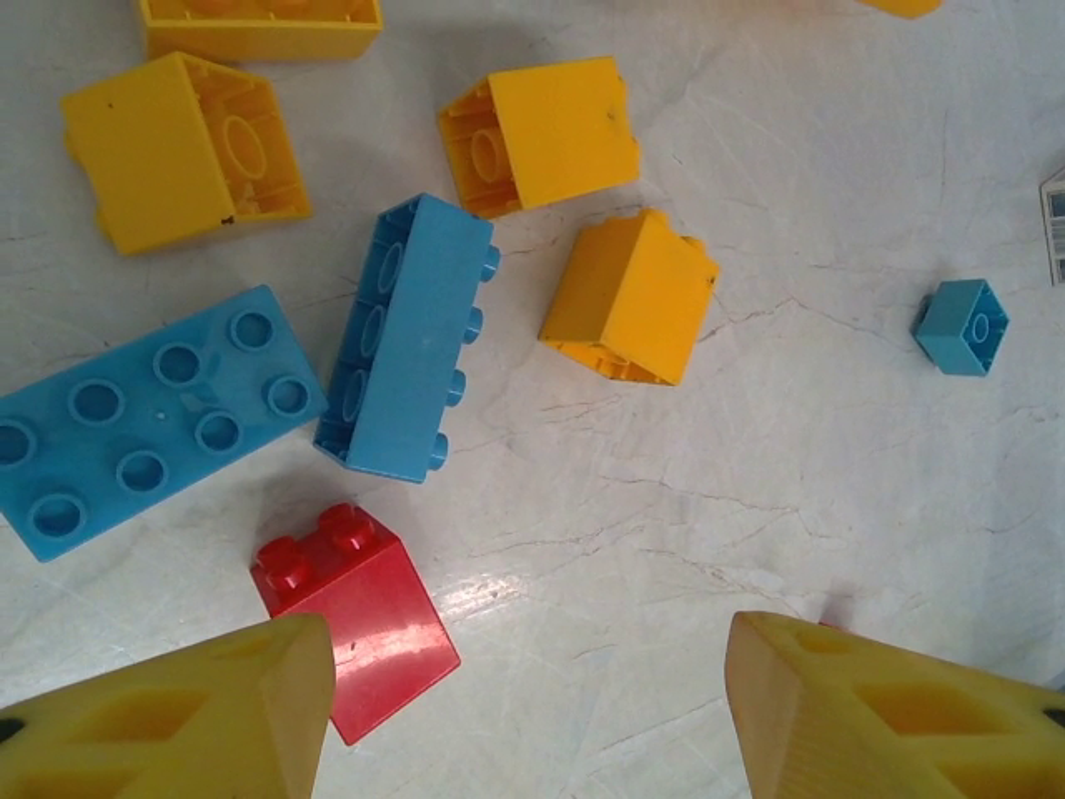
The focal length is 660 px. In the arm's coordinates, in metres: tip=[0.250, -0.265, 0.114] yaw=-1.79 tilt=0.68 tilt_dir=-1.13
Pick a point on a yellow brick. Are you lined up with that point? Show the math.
Yellow brick: pixel (178, 140)
Going straight down, the gripper lands at: (371, 544)
Error right in the image: about -0.036 m
Error up in the image: about 0.083 m
Image right, in the arm's axes = (cos(yaw), sin(yaw)) = (cos(-1.79), sin(-1.79)) = (-0.217, -0.976)
Image up, in the arm's axes = (-sin(yaw), cos(yaw)) = (0.976, -0.217)
Move = error right * image right + error up * image up = -0.036 * (-0.217, -0.976) + 0.083 * (0.976, -0.217) = (0.089, 0.017) m
New position = tip + move = (0.250, -0.265) + (0.089, 0.017) = (0.339, -0.248) m
Distance to move = sqrt(0.089^2 + 0.017^2) = 0.091 m
Lined up (within 0.02 m)? 0.091 >= 0.02, so no
